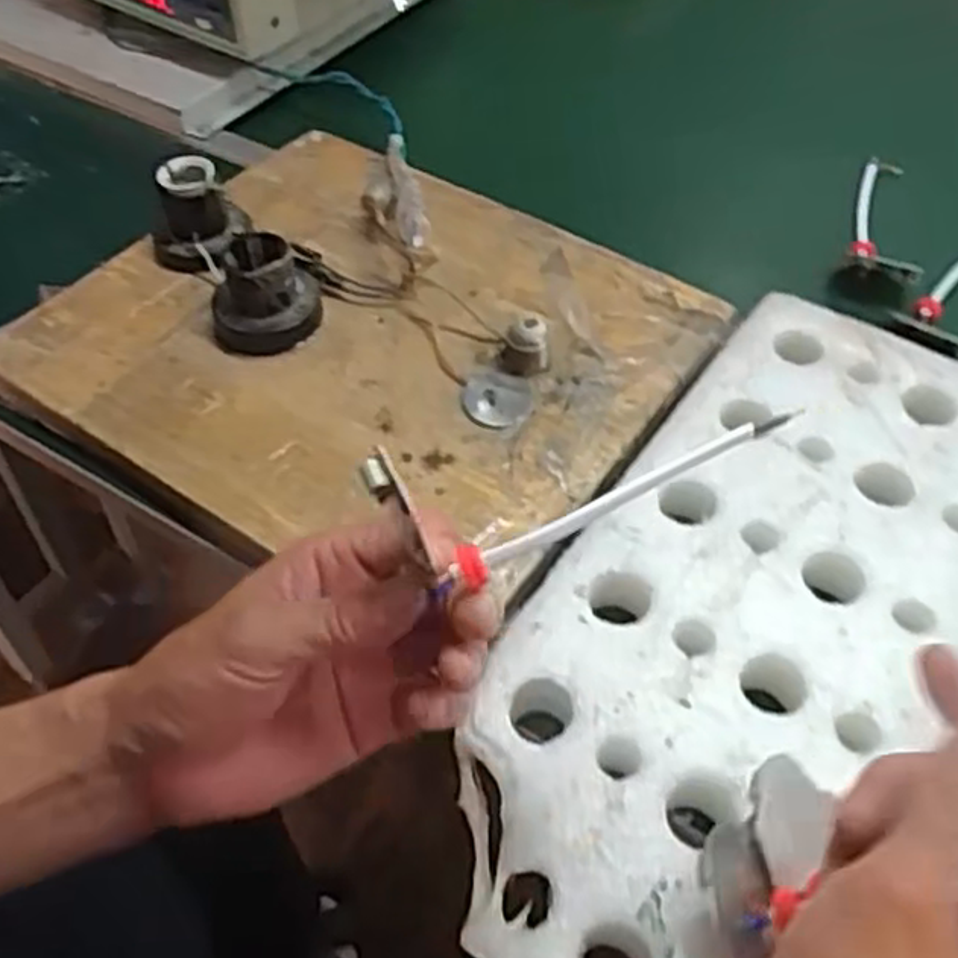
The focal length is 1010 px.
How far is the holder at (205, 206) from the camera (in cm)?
59.4
